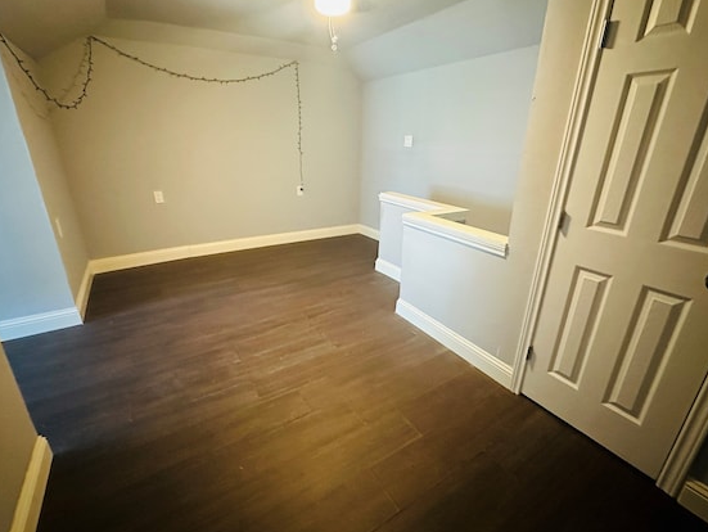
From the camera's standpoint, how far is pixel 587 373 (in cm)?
154

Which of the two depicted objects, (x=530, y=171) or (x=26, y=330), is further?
(x=26, y=330)

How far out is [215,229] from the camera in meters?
3.71

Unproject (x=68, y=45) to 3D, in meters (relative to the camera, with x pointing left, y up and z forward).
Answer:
(2.46, 1.90, 2.55)

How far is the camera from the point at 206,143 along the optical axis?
336cm

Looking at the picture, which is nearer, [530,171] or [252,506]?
[252,506]

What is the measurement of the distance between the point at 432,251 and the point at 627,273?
1.03m

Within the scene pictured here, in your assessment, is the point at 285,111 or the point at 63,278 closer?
the point at 63,278

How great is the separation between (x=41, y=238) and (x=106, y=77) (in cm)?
170

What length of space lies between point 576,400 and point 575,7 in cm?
172

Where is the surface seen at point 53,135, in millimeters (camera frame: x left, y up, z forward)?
(2659, 1157, 2642)

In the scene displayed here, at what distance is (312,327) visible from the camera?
2.38 meters

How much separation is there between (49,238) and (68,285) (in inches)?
14.7

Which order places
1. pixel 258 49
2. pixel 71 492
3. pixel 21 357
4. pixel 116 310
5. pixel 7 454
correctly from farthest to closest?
1. pixel 258 49
2. pixel 116 310
3. pixel 21 357
4. pixel 71 492
5. pixel 7 454

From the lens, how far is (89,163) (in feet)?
9.46

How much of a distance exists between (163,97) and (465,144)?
3.05 m

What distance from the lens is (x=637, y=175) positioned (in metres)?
1.24

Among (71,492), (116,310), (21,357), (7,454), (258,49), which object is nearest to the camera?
(7,454)

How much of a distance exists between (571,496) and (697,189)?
48.8 inches

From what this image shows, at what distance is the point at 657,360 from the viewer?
1.33 m

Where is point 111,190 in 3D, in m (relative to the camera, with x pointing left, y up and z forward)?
(2.43, 0.76, 3.04)

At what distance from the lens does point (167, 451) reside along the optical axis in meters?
1.44

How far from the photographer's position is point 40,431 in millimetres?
1498
